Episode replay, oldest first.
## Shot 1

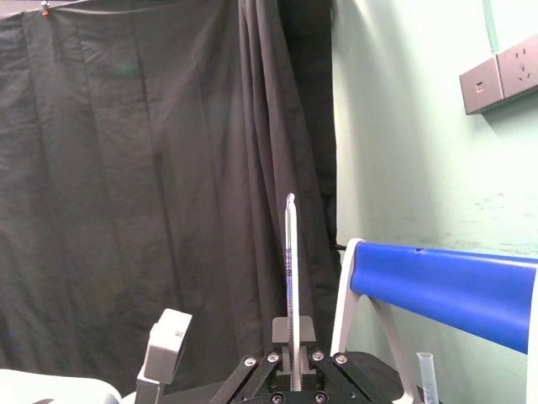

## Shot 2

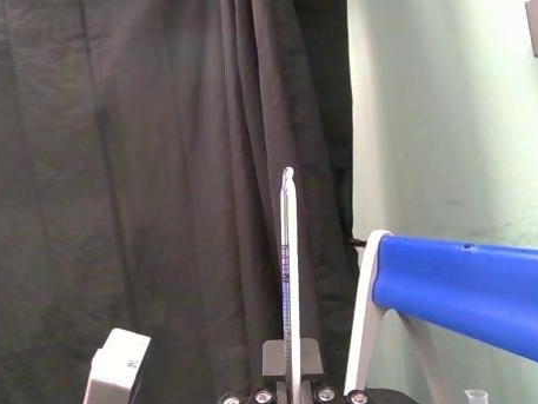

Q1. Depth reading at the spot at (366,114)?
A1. about 128.0 centimeters

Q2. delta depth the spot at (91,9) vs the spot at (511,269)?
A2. about 82.0 centimeters

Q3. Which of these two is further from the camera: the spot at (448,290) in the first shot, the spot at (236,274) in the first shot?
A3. the spot at (236,274) in the first shot

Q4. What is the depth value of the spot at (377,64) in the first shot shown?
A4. about 102.0 centimeters

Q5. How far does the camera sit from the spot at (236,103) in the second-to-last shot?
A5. about 115.6 centimeters

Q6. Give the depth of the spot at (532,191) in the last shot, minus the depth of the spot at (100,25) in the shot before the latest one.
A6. -39.0 centimeters

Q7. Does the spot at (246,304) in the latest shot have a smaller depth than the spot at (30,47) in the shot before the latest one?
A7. yes

